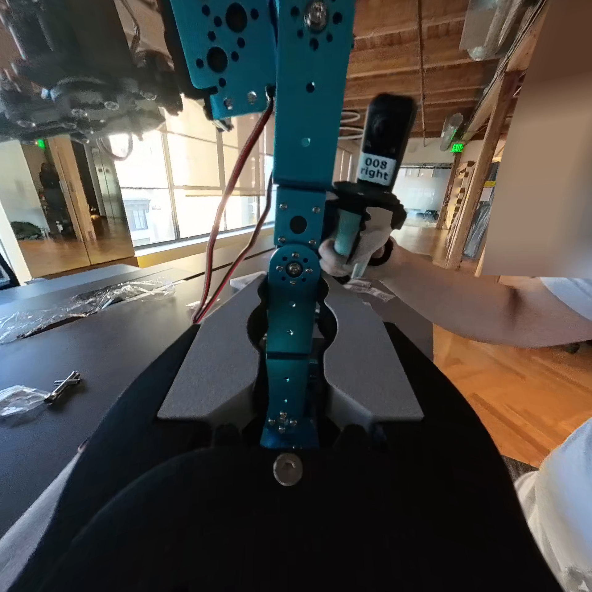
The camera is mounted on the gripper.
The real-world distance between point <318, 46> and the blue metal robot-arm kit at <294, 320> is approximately 10.5 cm.
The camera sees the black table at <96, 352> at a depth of 36.7 cm.
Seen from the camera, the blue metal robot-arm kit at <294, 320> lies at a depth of 12.5 cm.
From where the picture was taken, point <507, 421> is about 156.1 cm away.
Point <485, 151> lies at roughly 386.0 cm from the camera.
